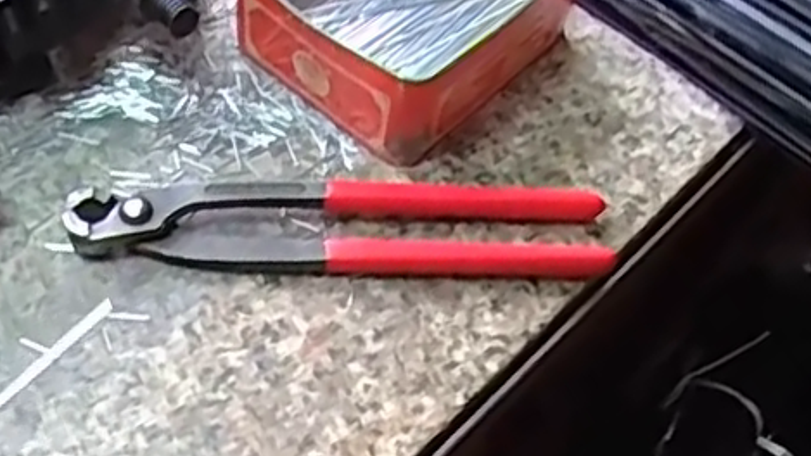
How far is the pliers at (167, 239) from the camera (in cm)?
37.1
